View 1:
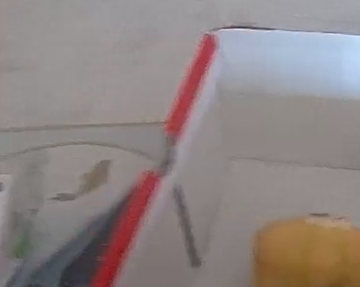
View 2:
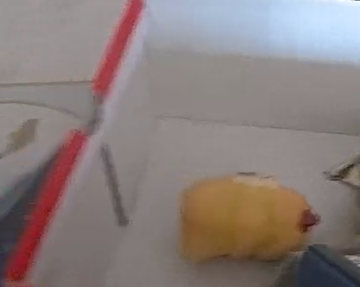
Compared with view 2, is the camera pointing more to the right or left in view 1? left
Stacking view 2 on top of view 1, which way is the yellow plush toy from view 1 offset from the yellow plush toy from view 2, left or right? right
